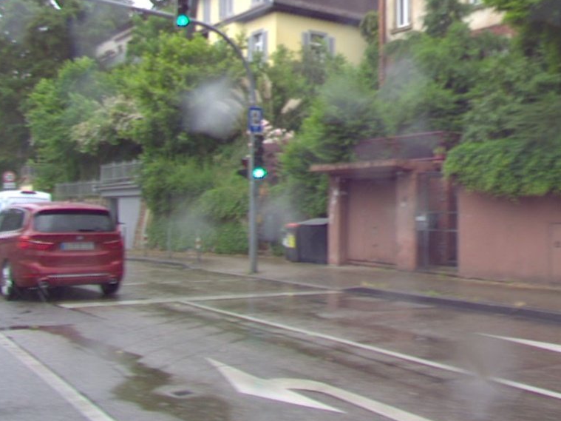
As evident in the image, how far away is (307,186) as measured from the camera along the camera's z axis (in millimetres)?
20875

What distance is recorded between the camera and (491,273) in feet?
45.5

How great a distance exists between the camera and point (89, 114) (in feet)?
129

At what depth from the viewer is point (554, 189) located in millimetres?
12405

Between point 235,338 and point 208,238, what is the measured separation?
3.52m

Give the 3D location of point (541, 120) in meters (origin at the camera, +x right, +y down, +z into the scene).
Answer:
(4.69, -1.57, 12.73)

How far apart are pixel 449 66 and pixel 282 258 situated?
7347 mm

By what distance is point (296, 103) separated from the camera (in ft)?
101

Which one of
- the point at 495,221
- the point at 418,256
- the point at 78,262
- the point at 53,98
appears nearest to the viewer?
the point at 78,262

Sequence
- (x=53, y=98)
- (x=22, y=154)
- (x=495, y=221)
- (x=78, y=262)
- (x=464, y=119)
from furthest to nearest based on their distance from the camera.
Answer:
(x=22, y=154)
(x=53, y=98)
(x=464, y=119)
(x=495, y=221)
(x=78, y=262)

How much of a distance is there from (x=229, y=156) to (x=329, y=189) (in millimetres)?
10272

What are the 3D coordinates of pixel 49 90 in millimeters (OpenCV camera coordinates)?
(-12533, -6459, 43586)

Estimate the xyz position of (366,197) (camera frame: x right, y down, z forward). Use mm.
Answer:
(2110, -296, 17869)

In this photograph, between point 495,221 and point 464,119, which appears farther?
point 464,119

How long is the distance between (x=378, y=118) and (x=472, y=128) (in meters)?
4.97

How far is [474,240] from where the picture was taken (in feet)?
46.8

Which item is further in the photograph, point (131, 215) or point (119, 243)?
point (131, 215)

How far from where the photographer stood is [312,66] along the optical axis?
34.7 meters

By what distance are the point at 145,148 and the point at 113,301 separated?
18.1m

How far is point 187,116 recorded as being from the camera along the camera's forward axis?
1153 inches

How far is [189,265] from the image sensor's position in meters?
22.2

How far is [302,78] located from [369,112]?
49.2 ft

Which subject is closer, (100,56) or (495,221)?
(495,221)
